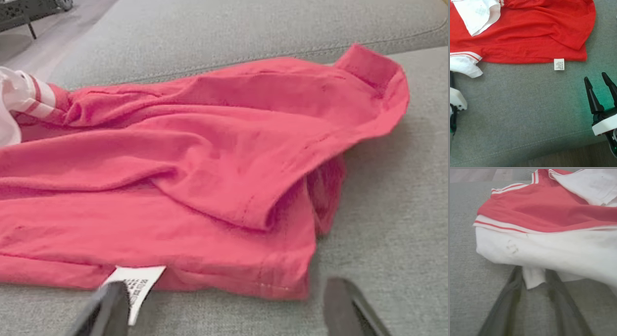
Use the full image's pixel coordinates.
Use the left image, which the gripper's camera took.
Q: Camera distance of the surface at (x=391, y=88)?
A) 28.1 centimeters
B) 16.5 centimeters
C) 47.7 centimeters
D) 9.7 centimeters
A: A) 28.1 centimeters
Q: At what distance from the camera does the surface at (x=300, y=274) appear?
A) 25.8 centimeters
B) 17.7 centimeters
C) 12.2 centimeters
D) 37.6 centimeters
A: B) 17.7 centimeters
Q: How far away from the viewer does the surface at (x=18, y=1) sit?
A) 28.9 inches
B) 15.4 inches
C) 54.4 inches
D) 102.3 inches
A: D) 102.3 inches
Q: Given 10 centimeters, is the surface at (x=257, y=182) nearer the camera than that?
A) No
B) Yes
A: A) No
